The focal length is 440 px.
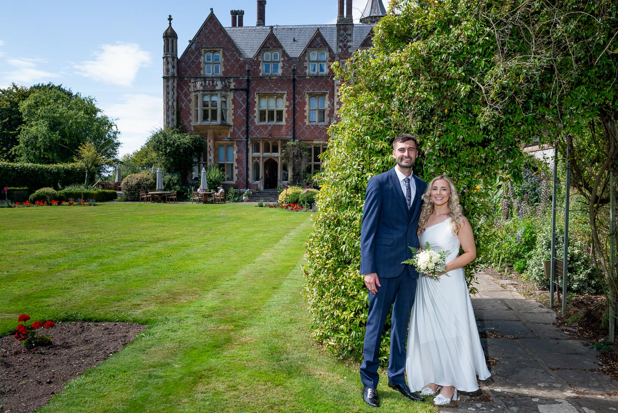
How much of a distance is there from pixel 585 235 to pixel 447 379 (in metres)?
4.75

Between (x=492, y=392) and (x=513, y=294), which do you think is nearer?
(x=492, y=392)

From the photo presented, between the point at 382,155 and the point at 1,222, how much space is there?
568 inches

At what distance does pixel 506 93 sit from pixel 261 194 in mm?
26229

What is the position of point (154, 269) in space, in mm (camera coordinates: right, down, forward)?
(-2889, 1173, 8304)

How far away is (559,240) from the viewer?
7431 mm

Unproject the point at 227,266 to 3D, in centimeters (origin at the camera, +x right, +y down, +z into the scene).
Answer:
(-162, 117, 876)

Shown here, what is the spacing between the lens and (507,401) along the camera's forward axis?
12.2 feet

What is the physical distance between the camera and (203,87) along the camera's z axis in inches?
1160

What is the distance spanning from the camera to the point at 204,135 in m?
30.5

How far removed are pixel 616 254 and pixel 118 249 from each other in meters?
9.26

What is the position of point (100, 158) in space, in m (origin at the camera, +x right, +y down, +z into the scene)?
(-16.42, -3.78, 34.86)

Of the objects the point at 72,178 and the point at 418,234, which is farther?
the point at 72,178

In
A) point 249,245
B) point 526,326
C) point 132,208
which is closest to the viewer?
point 526,326

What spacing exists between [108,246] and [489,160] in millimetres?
9126

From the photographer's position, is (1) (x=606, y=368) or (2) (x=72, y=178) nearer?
(1) (x=606, y=368)

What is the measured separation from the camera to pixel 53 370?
4130 millimetres

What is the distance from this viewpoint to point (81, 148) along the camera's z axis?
38.1 meters

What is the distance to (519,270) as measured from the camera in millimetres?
8861

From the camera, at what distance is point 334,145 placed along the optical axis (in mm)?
4831

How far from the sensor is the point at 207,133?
3012 cm

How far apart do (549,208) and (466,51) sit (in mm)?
6893

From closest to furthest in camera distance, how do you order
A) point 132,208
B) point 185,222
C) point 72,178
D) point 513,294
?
point 513,294, point 185,222, point 132,208, point 72,178
